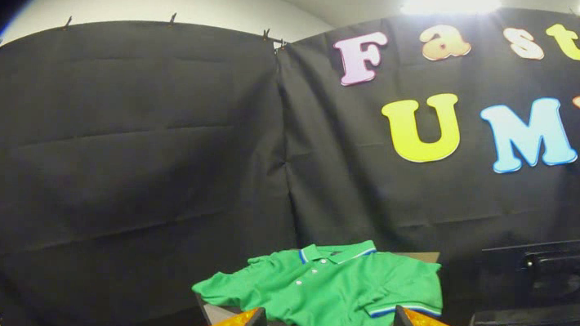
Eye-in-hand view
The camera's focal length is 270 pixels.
**Question:** Distance of the surface at [416, 156] from camera < 1.4 m? (Y/N)
**Answer:** Y

**Question:** So how far away from us is the green polo shirt at [332, 291] in this picture? [metres] Round it. Tell me briefly.
**Answer:** About 0.32 m.

**Question:** Guess how far the surface at [277, 283] is from the lens. [metres] Round it. Tell me briefly.
**Answer:** Approximately 0.37 m.

**Question:** Looking at this photo, what's the depth of the surface at [484, 79]? [metres] Round it. Tell me briefly.
**Answer:** Roughly 0.87 m from the viewpoint.

**Question:** Estimate how far the green polo shirt at [332, 291] lies from the surface at [416, 156] in the physical scene. [metres] Round it. Tell me briefly.
**Answer:** Looks like 0.85 m.

